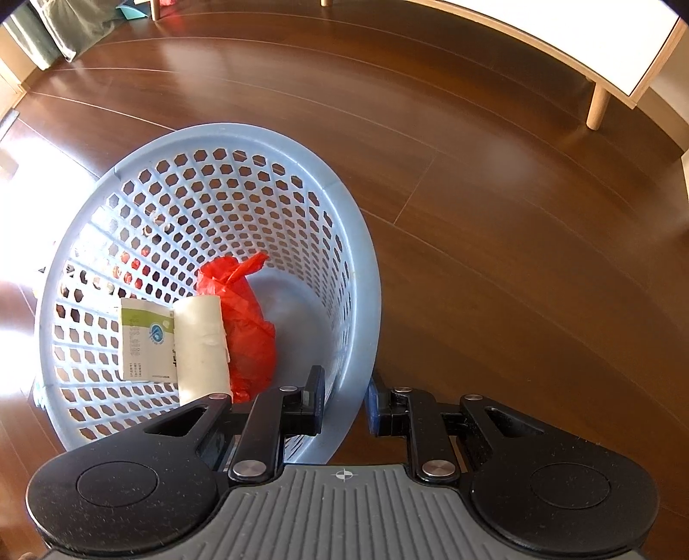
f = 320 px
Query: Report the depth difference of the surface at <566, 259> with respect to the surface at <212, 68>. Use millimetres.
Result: About -166 mm.
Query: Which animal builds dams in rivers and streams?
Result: Beavers build dams in rivers and streams.
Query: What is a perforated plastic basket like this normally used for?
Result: Holding laundry or household items
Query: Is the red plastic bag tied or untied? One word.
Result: Tied
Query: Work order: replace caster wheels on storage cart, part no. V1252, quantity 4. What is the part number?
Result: The part number is V1252.
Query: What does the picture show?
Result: A robot gripper is positioned over a light blue perforated basket holding a small box, a pale roll and a red plastic bag, on a dark wooden floor.
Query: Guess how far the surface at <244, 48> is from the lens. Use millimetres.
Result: Close to 554 mm.
